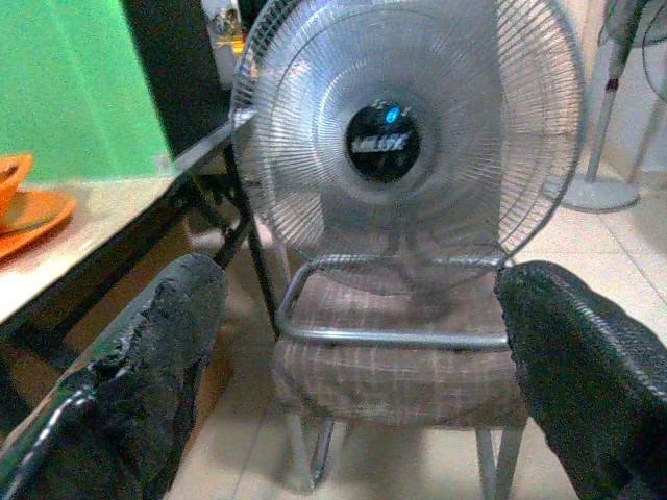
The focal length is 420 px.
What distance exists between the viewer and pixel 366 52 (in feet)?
1.461

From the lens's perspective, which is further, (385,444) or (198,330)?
(385,444)

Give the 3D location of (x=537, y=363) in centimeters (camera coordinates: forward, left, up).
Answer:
(8.5, -4.1, -2.3)

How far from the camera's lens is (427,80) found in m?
0.438

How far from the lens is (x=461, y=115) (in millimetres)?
441

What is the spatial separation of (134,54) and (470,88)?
14.08 inches

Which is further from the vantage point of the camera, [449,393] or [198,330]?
[449,393]

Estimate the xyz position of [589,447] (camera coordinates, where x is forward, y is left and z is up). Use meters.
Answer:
(0.070, -0.043, -0.033)

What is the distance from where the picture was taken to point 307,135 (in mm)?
487

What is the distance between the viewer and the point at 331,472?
32.40 inches

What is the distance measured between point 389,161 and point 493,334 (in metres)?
0.265

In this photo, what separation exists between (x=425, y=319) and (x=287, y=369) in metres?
0.207

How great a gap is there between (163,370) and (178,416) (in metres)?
0.011

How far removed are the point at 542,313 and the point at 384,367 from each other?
48.7 cm

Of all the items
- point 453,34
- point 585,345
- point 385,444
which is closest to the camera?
point 585,345

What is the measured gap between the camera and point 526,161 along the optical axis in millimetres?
445

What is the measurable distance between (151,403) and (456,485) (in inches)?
33.89

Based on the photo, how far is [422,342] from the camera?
55.5 centimetres

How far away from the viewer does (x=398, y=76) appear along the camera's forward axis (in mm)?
444

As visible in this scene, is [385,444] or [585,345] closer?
[585,345]

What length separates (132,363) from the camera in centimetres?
6.3

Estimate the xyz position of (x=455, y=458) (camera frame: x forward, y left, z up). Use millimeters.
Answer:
(811, -236, -408)

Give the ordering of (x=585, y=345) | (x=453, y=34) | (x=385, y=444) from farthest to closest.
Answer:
(x=385, y=444) → (x=453, y=34) → (x=585, y=345)
